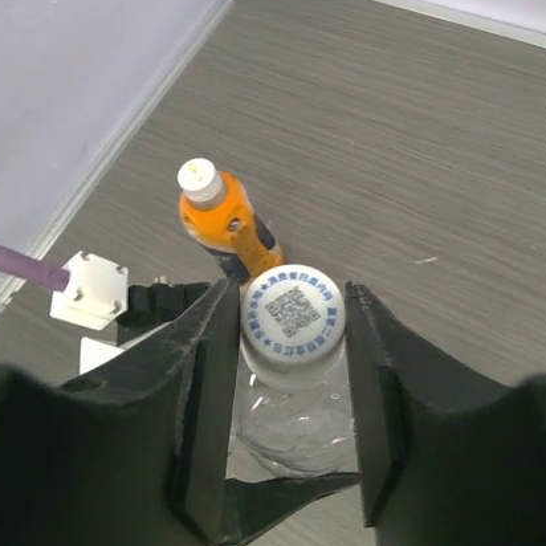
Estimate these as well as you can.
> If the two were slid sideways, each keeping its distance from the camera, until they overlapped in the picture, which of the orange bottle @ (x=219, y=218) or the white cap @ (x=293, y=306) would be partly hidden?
The orange bottle
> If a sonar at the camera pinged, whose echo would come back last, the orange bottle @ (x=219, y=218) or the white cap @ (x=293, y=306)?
The orange bottle
